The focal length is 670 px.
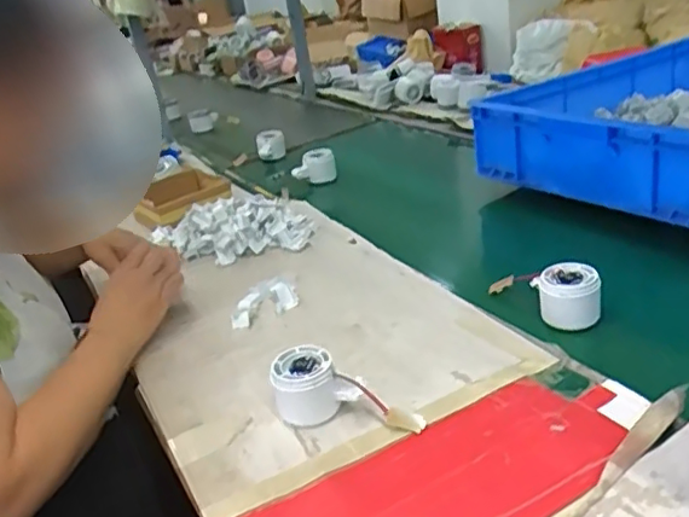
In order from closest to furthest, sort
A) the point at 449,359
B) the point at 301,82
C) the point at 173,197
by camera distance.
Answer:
1. the point at 449,359
2. the point at 173,197
3. the point at 301,82

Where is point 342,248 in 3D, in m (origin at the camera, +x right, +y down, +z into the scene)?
(-0.003, -0.014, 0.946)

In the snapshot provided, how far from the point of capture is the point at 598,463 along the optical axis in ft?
1.639

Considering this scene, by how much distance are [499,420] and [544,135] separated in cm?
49.6

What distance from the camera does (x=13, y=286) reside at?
76.8cm

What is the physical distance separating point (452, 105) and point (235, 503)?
121.4cm

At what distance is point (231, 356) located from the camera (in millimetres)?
727

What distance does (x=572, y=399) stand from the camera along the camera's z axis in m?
0.578

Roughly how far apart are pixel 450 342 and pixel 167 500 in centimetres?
32.9

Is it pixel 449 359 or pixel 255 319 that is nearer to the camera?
pixel 449 359

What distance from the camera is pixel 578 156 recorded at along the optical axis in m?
0.908

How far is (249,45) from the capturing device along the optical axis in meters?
2.246

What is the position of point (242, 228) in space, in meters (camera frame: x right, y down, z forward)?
(-0.148, -0.043, 0.979)

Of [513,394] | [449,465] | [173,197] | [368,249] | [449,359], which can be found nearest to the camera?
[449,465]

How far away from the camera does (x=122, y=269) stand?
764 mm

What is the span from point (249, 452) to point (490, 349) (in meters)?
0.249

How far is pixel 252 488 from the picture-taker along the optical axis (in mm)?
540

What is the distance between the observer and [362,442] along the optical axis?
567 millimetres

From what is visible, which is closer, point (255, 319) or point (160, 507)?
point (160, 507)

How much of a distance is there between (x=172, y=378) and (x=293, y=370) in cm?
16.5

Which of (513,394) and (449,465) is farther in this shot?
(513,394)

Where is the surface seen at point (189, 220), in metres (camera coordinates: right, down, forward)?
(-0.233, -0.057, 1.013)

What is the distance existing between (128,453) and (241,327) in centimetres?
18.0
